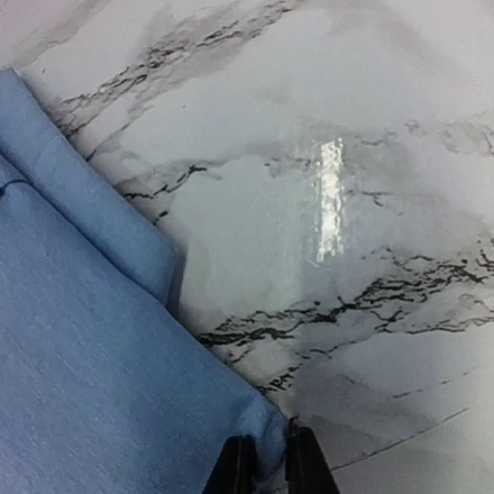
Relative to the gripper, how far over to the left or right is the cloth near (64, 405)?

left by 5.1cm

